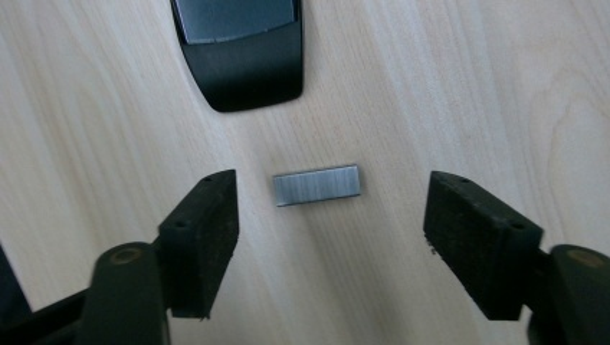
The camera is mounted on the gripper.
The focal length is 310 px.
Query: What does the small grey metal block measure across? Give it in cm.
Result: Measured across, the small grey metal block comes to 1.2 centimeters.
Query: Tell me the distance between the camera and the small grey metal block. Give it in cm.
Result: By my estimate, the small grey metal block is 12.6 centimeters from the camera.
